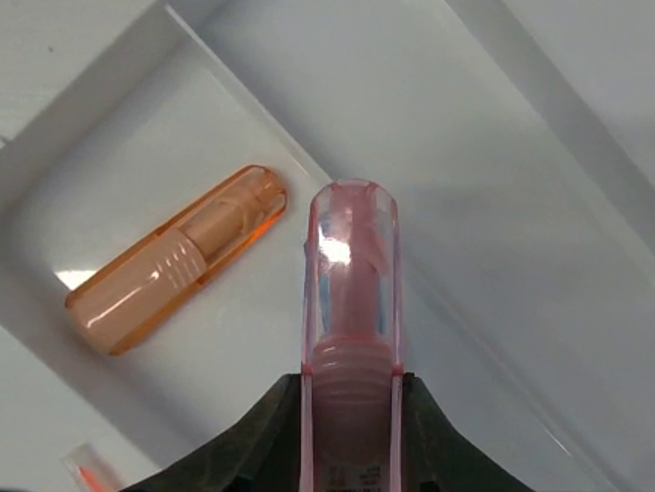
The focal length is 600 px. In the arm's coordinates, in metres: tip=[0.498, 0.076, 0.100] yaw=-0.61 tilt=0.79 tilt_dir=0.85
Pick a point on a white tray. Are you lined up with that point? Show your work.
White tray: pixel (595, 332)
Where the gripper would land, going straight down: (351, 389)
Offset right in the image ≈ 0.103 m
Offset up in the image ≈ 0.005 m
Image right, in the arm's axes = (cos(yaw), sin(yaw)) = (cos(-0.61), sin(-0.61)) = (0.820, -0.573)
Image up, in the arm's axes = (-sin(yaw), cos(yaw)) = (0.573, 0.820)
Move = offset right * image right + offset up * image up = 0.103 * (0.820, -0.573) + 0.005 * (0.573, 0.820) = (0.087, -0.055) m
Target = tip + move = (0.498, 0.076) + (0.087, -0.055) = (0.585, 0.021) m
Length of the move = sqrt(0.087^2 + (-0.055)^2) = 0.103 m
Lined up (within 0.02 m)? 0.103 >= 0.02, so no
